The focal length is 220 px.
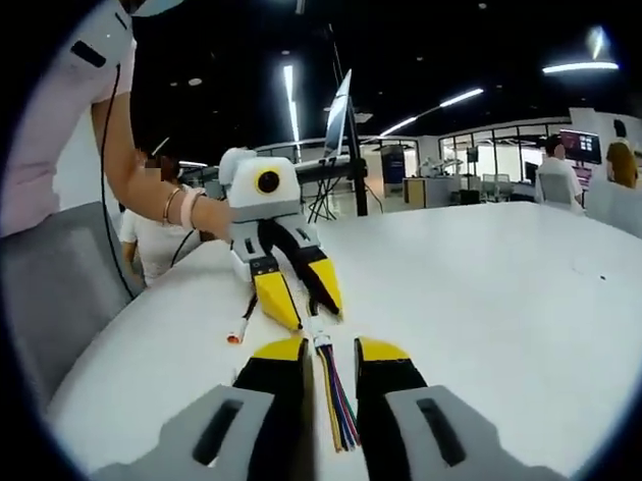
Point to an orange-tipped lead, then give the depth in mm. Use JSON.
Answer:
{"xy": [241, 329], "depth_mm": 152}

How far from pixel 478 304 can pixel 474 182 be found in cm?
543.0

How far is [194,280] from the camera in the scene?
10.28 inches

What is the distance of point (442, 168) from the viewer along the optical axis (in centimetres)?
451.5

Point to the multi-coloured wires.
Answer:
(337,398)

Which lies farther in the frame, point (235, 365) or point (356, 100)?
point (356, 100)

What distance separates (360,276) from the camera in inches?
8.76

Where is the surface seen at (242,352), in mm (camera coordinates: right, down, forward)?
(-56, 78, 129)

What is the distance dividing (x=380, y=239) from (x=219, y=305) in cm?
25.4

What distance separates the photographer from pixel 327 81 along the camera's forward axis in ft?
9.766

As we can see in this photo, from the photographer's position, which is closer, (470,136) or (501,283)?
(501,283)

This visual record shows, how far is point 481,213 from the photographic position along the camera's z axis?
445 millimetres

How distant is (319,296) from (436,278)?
0.120 m

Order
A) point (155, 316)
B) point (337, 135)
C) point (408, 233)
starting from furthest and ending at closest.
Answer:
point (337, 135) > point (408, 233) > point (155, 316)

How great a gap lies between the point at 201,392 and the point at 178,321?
0.333ft

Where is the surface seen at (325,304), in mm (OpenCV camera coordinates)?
(3, 50, 163)

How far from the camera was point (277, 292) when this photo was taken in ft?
0.489

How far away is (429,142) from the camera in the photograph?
5.081 meters

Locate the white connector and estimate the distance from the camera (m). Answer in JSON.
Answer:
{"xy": [316, 331], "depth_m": 0.139}

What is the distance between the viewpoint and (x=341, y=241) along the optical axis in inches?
14.13
